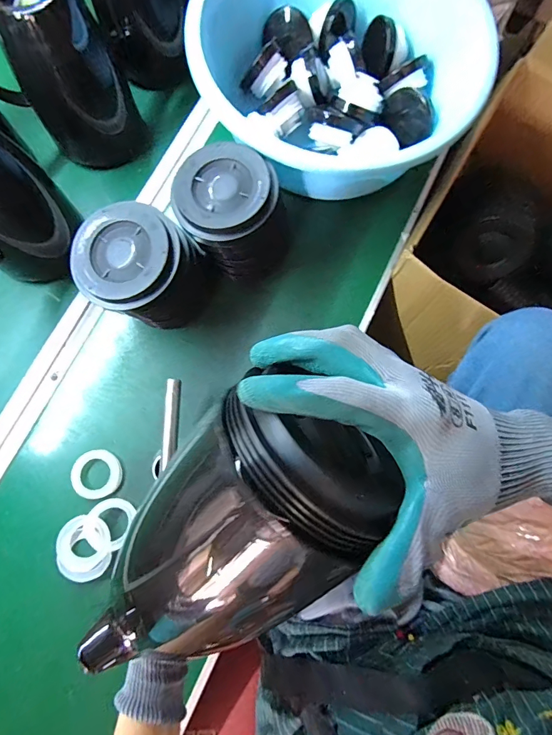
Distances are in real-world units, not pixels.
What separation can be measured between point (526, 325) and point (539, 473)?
266 millimetres

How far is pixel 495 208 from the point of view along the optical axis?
0.643 m

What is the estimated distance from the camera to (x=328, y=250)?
592 millimetres

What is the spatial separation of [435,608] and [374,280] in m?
0.436

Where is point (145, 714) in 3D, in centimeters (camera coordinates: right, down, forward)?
(-9.6, 25.6, 29.0)

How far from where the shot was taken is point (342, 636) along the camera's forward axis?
394 millimetres

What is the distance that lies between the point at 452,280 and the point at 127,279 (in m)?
0.578

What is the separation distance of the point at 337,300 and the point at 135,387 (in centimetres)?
31.4

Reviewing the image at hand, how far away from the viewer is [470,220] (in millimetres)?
669

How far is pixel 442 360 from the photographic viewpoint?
2.033ft

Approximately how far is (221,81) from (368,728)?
29.83 inches

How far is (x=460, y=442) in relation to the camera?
20.2cm

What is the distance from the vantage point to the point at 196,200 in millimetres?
446

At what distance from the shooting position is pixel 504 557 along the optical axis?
42.0 centimetres

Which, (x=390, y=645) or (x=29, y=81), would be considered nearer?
(x=390, y=645)

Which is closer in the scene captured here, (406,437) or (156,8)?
(406,437)

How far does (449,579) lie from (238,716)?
314mm

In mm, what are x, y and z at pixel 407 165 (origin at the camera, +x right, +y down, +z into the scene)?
(175, -269, 521)

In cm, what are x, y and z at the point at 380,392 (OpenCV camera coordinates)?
(5.2, 1.3, 19.6)

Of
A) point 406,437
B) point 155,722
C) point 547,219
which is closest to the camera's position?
point 406,437

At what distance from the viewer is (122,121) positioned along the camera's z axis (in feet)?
1.803

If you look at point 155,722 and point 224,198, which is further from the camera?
point 224,198

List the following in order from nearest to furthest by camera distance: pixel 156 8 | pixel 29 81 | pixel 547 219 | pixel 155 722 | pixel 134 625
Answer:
pixel 134 625 < pixel 155 722 < pixel 29 81 < pixel 156 8 < pixel 547 219
